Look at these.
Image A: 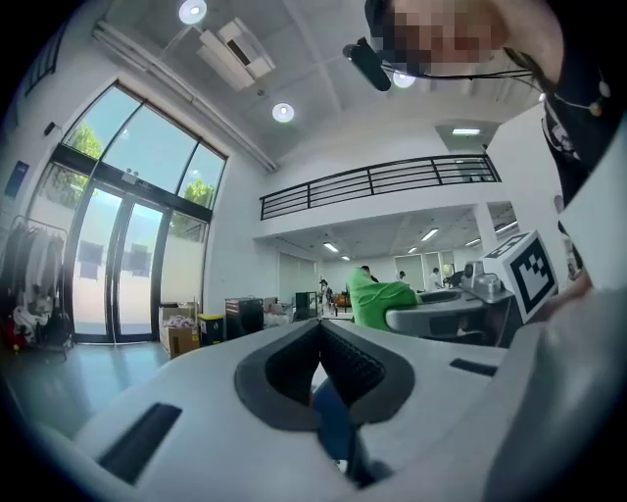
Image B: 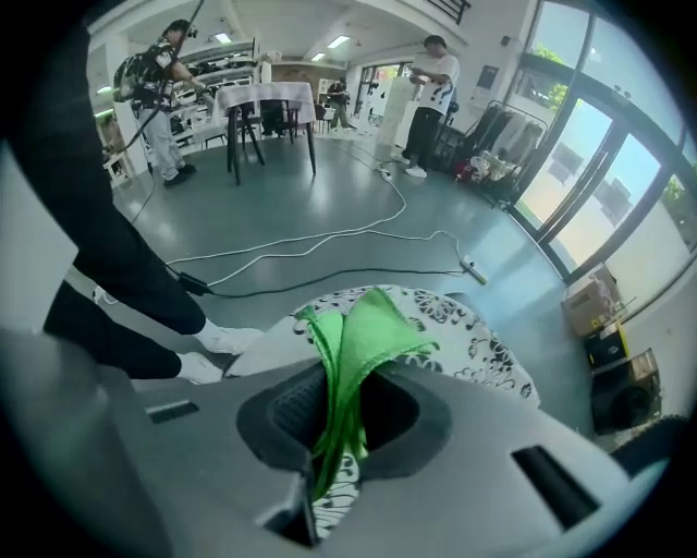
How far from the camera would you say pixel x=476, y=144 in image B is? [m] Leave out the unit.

1.68

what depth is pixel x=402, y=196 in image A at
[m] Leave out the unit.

2.48

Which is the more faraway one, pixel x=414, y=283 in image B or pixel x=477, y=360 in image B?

pixel x=414, y=283 in image B

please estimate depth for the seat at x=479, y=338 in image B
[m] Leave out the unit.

0.17

